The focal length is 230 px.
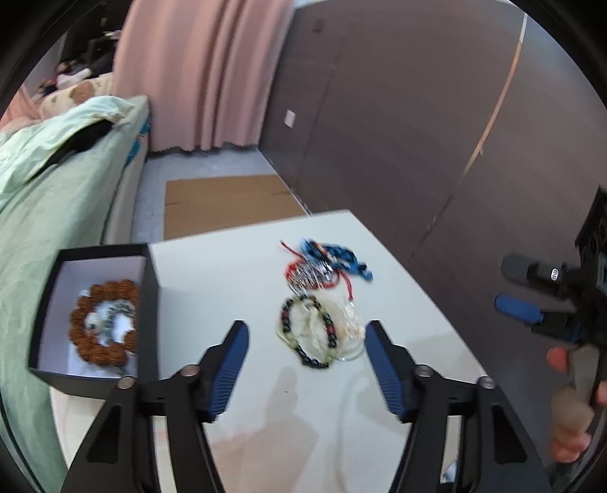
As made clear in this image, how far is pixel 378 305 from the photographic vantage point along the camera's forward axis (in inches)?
10.14

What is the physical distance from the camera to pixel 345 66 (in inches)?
27.75

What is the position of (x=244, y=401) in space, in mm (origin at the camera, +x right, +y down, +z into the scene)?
(-47, 107, 155)

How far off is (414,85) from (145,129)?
126.1 cm

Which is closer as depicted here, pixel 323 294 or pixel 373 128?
pixel 323 294

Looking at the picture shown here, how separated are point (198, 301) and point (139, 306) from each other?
0.265ft

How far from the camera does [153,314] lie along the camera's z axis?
158mm

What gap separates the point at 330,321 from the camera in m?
0.220

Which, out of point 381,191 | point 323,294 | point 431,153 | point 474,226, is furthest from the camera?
point 381,191

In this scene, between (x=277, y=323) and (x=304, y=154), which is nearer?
(x=277, y=323)

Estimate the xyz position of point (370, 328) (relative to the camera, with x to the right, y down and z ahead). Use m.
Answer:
(0.030, 0.030, 0.103)

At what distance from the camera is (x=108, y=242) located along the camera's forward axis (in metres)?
0.406

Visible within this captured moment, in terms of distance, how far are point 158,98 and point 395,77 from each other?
128.8 centimetres

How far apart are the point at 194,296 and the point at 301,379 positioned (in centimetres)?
12.5

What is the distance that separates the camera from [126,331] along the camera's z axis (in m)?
0.154

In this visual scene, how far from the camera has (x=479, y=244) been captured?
0.470 m

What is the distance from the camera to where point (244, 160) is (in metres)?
1.413
